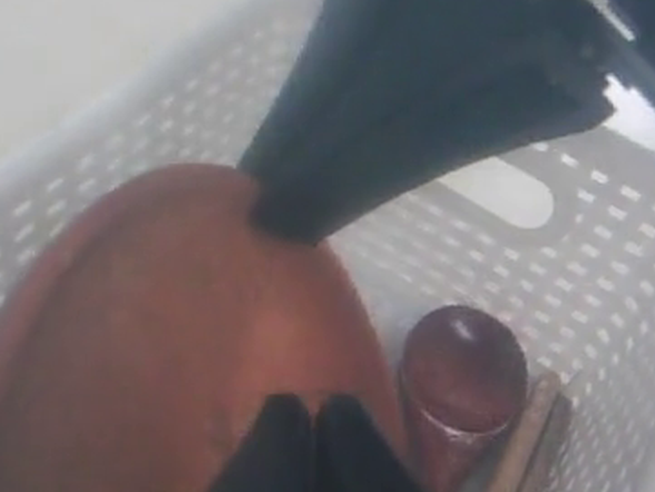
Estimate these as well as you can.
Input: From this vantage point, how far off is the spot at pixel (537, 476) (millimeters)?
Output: I'd estimate 267 mm.
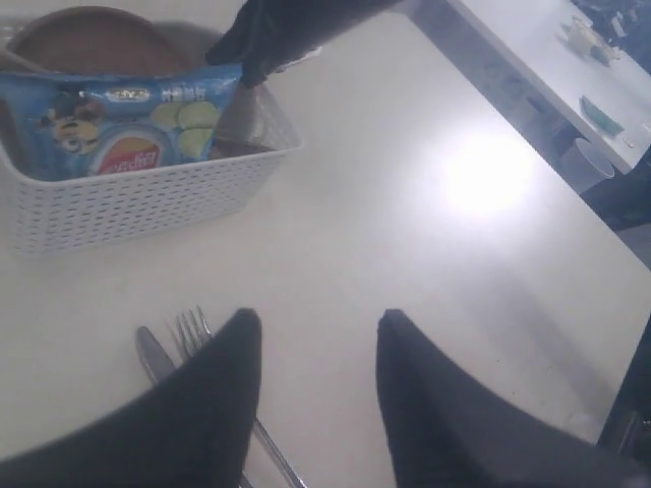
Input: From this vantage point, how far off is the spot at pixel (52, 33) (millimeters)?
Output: I'd estimate 322 mm.
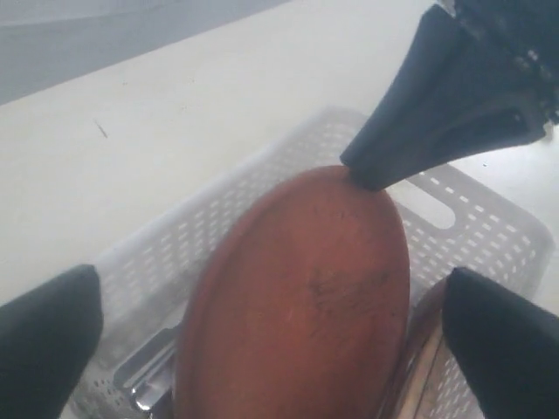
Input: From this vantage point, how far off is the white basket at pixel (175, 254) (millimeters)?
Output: I'd estimate 298 mm.
